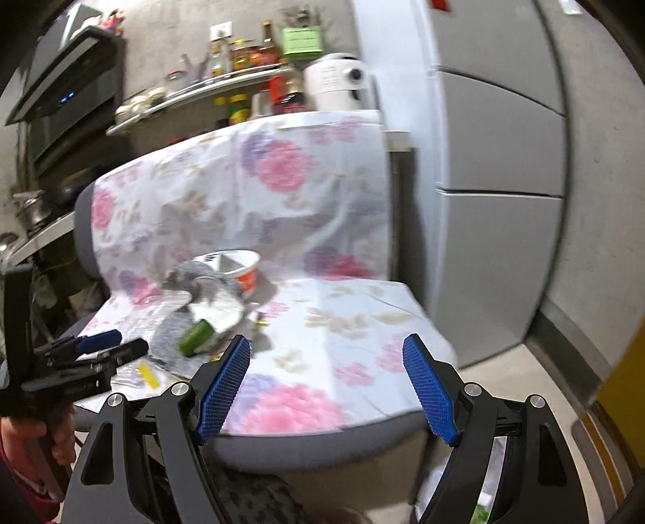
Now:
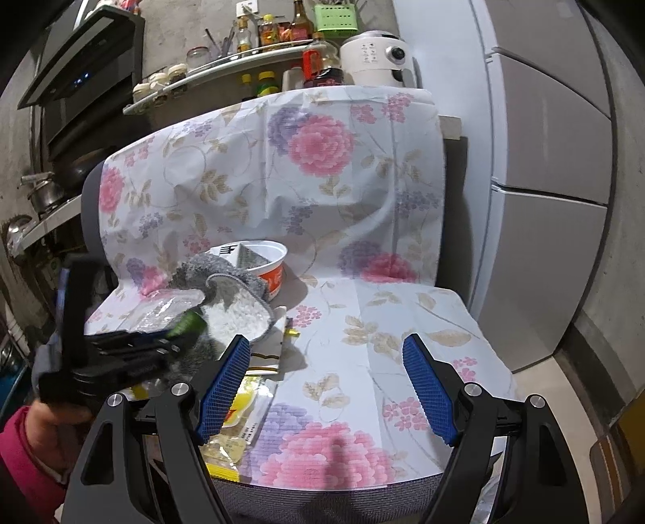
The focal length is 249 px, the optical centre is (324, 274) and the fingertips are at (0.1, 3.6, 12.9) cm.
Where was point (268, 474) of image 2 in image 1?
[246, 424]
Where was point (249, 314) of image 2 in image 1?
[228, 309]
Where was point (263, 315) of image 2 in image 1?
[238, 309]
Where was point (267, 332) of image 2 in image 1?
[240, 322]
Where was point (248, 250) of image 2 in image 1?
[226, 258]
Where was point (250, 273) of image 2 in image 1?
[229, 275]
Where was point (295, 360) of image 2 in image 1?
[266, 342]
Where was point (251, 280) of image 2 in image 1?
[229, 281]
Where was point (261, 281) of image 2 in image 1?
[238, 283]
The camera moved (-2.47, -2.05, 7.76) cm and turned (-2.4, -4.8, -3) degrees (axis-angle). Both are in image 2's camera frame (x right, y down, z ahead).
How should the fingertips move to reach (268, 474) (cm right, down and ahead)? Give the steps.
Same point in image 1: (246, 424)
Lens distortion: too large to triangulate
Depth ≈ 15.5 cm
Right of the camera ≈ -4.7 cm
Down from the camera ≈ 16.7 cm
Offset = (right, down, depth) - fingertips = (-4.7, 16.7, 15.5) - (0.1, 3.6, 12.9) = (-4.8, 13.1, 2.6) cm
Would the fingertips close on that exact spot? no
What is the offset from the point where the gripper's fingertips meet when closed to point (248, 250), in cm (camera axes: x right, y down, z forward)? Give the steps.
Same point in image 1: (226, 258)
Lens distortion: small
Corrected for the turn = (226, 258) rotated by (2.4, 4.8, 3) degrees = (250, 244)
Shift in y = 244 - 250 = -6 px, too small to triangulate
Depth ≈ 33.8 cm
Right of the camera ≈ -10.7 cm
Down from the camera ≈ -3.4 cm
Offset = (right, down, depth) - fingertips = (-10.7, -3.4, 33.8) - (0.1, 3.6, 12.9) = (-10.8, -7.0, 20.9) cm
Would the fingertips close on that exact spot? no
